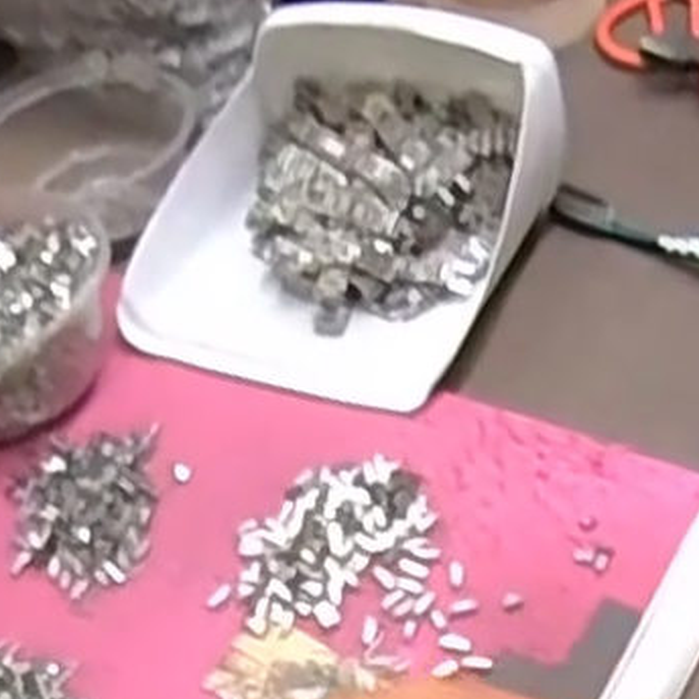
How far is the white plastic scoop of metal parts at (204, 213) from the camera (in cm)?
60.5
